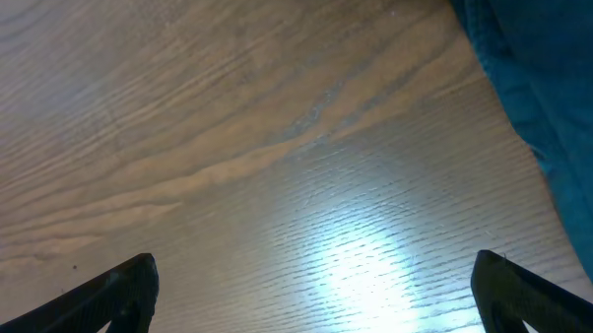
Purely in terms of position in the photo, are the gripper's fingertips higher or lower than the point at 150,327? The gripper's fingertips are higher in the photo.
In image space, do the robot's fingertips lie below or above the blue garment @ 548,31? The robot's fingertips appear below the blue garment @ 548,31 in the picture.
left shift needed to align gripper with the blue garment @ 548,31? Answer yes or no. no
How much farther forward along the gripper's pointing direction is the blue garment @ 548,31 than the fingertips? The blue garment @ 548,31 is 11.4 centimeters ahead.
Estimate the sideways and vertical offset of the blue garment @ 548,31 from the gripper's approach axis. Move the gripper 12.7 centimeters right and 6.4 centimeters up.
